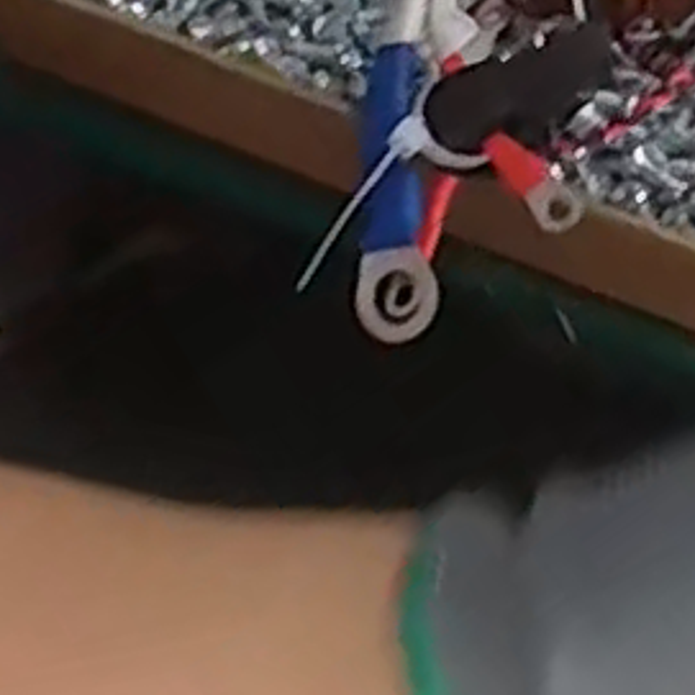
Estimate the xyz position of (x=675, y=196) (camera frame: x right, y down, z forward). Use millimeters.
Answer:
(72, -33, 308)

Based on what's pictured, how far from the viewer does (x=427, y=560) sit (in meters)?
0.21

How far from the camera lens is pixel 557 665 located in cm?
19.5

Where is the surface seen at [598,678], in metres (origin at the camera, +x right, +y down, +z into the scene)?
(0.033, 0.043, 0.192)

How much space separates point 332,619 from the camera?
0.782 ft

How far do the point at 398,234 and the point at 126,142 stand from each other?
11.8 centimetres

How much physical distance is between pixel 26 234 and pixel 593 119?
0.58m

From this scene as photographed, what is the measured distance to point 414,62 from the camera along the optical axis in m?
0.29

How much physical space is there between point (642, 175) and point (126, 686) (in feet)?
0.48

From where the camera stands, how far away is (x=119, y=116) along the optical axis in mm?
364

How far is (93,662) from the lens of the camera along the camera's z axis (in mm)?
265

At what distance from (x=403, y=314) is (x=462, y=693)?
9.5 cm

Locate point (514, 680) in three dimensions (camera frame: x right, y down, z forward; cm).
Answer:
(2.3, 4.5, 19.8)

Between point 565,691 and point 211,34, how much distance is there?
18.3 centimetres

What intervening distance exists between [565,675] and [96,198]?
2.219ft

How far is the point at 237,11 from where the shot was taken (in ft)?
1.06

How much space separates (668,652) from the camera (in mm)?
190

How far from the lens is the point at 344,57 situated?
12.53 inches
